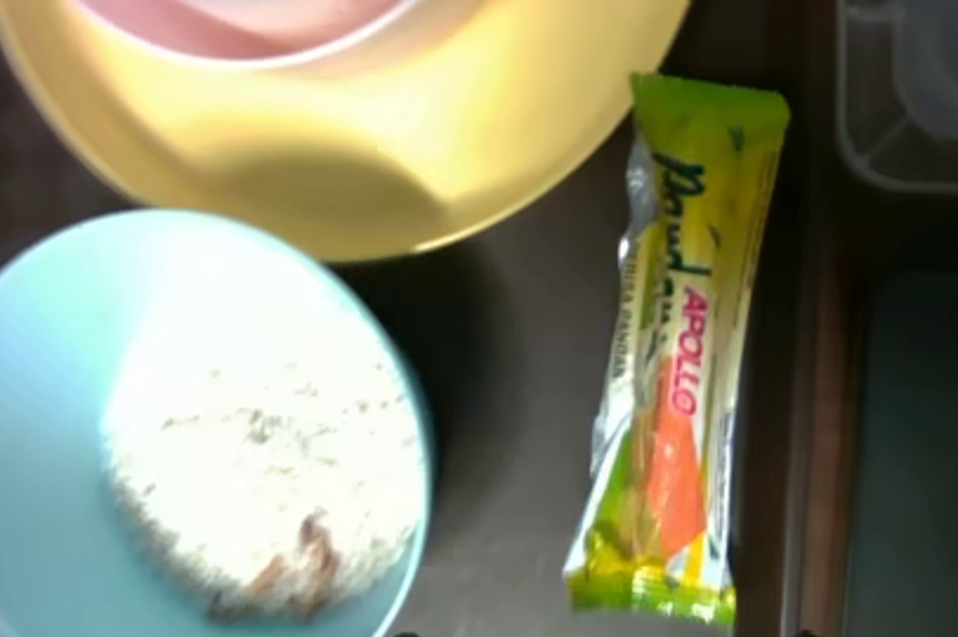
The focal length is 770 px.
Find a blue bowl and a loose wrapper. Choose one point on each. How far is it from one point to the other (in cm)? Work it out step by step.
Blue bowl: pixel (12, 473), depth ≈ 18.7 cm
Loose wrapper: pixel (671, 355), depth ≈ 18.2 cm
Offset across the image ≈ 16.4 cm
Depth offset = 18.7 - 18.2 = 0.5 cm
Straight-line distance = √(offset across the image² + depth offset²) = √(16.4² + 0.5²) = 16.4 cm
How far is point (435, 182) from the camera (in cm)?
20.1
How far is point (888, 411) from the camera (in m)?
0.203
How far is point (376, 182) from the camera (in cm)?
20.2
